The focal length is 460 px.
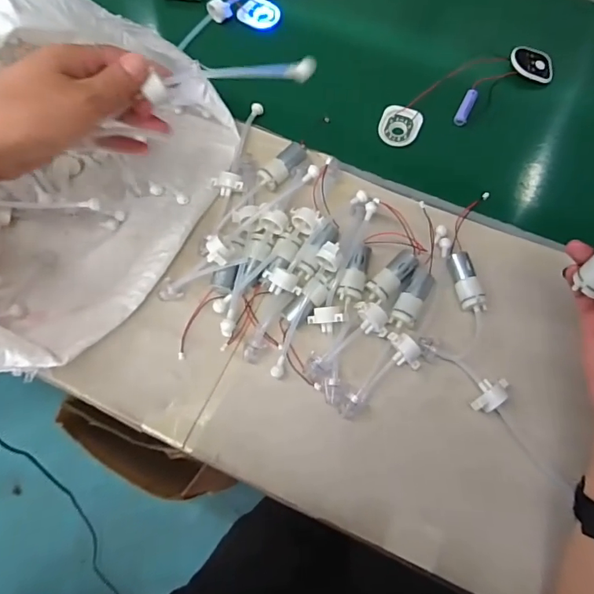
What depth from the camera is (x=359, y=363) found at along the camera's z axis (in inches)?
18.06

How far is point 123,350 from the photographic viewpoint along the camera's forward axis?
50.5cm

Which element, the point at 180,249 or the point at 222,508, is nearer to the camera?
the point at 180,249

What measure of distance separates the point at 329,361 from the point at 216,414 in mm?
119

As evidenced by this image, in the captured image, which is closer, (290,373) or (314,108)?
(290,373)

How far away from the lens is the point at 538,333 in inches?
17.00

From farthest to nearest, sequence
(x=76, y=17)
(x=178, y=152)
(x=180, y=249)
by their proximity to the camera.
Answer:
(x=178, y=152) > (x=180, y=249) > (x=76, y=17)

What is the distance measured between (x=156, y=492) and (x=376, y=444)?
2.089 feet

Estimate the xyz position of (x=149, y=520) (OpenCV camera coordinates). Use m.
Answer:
(-0.348, 0.546, 1.263)

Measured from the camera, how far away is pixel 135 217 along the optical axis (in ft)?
1.815

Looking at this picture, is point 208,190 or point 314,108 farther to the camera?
point 314,108

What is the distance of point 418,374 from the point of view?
1.469 feet

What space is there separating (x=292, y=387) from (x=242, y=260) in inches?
5.38

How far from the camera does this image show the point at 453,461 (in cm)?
42.1

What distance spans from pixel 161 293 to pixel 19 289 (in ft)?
0.504

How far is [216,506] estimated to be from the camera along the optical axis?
1.270 metres

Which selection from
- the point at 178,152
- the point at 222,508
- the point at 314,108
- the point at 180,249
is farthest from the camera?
the point at 222,508

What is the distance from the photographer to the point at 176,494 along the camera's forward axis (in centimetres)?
93.2

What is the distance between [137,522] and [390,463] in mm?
1023

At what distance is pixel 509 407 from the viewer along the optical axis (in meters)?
0.418

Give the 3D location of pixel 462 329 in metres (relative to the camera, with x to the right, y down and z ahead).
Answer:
(0.171, 0.032, 0.451)

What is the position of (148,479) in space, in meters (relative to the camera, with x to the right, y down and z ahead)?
(-0.264, 0.334, 0.941)

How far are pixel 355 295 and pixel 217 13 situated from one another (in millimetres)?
465
